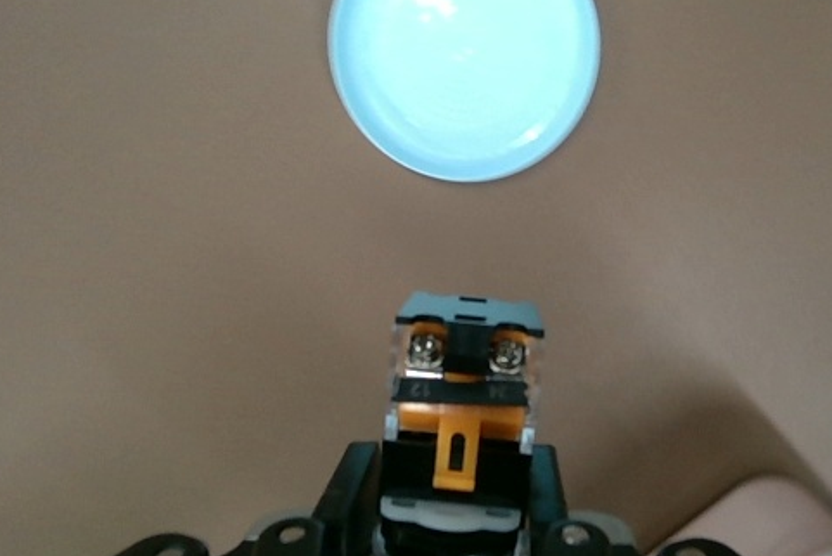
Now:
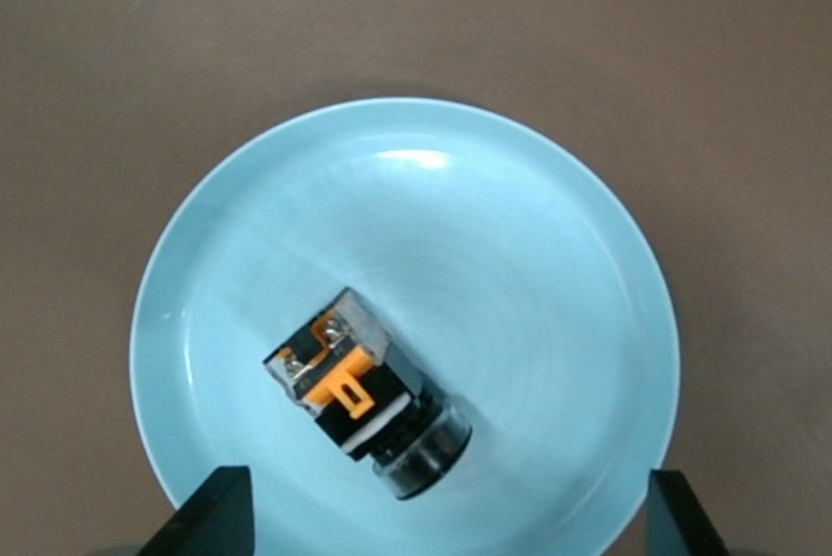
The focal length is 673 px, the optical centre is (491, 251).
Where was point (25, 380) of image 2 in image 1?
[266, 6]
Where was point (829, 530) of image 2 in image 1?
[641, 193]
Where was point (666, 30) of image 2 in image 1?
out of view
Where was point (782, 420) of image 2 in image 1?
[633, 130]
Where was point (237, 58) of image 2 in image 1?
out of view
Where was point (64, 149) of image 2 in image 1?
out of view
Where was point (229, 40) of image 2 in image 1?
out of view
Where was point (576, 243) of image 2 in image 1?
[560, 10]
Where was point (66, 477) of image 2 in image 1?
[273, 63]
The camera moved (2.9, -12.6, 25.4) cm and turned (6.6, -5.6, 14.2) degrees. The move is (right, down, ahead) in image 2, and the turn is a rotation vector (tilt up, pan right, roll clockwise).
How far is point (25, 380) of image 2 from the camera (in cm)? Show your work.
In image 1: (266, 6)
Lens distortion: small
With the camera's turn undone = (266, 6) rotated by (-6.6, 5.6, -14.2) degrees = (302, 146)
Shift in x = 302 − 25 = 277 px
Pixels from centre = 302 − 491 = -189 px
Depth = (focal length × move right − pixels from centre × move ahead) ÷ shift = (673 × 2.9 − (-189) × 25.4) ÷ 277 = (1951.7 − (-4800.6)) ÷ 277 = 6752.3 ÷ 277 = 24.4 cm
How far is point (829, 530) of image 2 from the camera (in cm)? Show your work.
In image 1: (641, 193)
Lens distortion: small
With the camera's turn undone = (641, 193) rotated by (-6.6, 5.6, -14.2) degrees = (700, 226)
Shift in y = 226 − 530 = -304 px
Pixels from centre = 226 − 251 = -25 px
Depth = (focal length × move down − pixels from centre × move ahead) ÷ shift = (673 × (-12.6) − (-25) × 25.4) ÷ (-304) = (-8479.8 − (-635)) ÷ (-304) = -7844.8 ÷ (-304) = 25.8 cm
